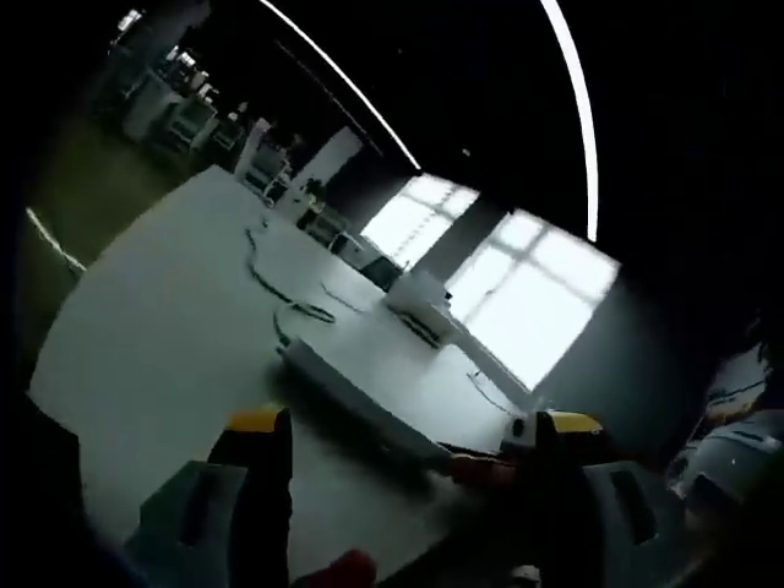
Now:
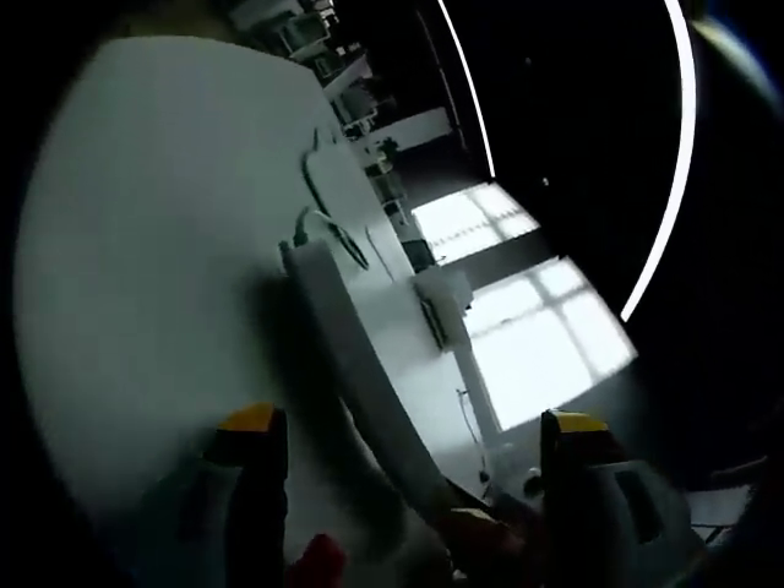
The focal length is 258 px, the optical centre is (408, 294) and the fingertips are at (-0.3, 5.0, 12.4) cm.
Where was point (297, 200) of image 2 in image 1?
[263, 307]
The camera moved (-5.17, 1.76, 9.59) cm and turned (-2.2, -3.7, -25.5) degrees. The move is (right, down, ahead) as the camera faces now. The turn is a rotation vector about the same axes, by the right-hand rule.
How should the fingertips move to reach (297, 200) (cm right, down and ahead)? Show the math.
Same point in image 1: (263, 307)
Lens distortion: too large to triangulate
Depth by eye ~ 24.9 cm
Right of the camera ~ -12.2 cm
Down from the camera ~ -10.2 cm
Offset = (right, down, depth) - fingertips = (-12.2, -10.2, 24.9) - (-0.3, 5.0, 12.4) = (-11.9, -15.2, 12.5) cm
If I closed now, would that point be between the fingertips? no
